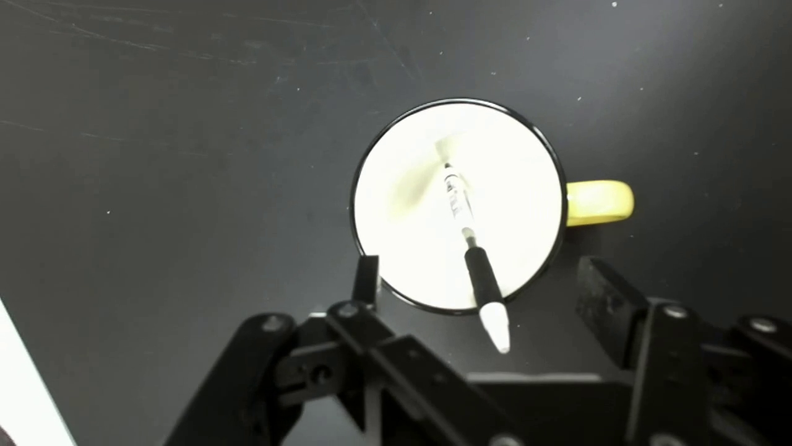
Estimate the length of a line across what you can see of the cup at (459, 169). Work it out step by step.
Physical size: about 9.2 cm
Endpoints: (415, 107), (536, 278)
Size in pixels = sqrt((536 - 415)^2 + (278 - 107)^2) = 209 px
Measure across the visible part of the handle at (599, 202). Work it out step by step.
Physical size: about 1.9 cm
Endpoints: (597, 180), (601, 222)
Size in pixels = sqrt((601 - 597)^2 + (222 - 180)^2) = 42 px
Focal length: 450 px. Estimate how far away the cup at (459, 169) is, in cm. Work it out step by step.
Depth = focal length * physical size / size in pixels = 450 * 9.2 / 209 = 19.8 cm
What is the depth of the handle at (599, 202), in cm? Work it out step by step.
Depth = focal length * physical size / size in pixels = 450 * 1.9 / 42 = 20.4 cm
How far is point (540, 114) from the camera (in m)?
0.277
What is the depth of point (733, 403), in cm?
11.5
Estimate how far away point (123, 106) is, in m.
0.363
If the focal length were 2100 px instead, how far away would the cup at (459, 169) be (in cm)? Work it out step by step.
Depth = focal length * physical size / size in pixels = 2100 * 9.2 / 209 = 92.4 cm
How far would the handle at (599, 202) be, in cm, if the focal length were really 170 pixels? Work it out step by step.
Depth = focal length * physical size / size in pixels = 170 * 1.9 / 42 = 7.7 cm
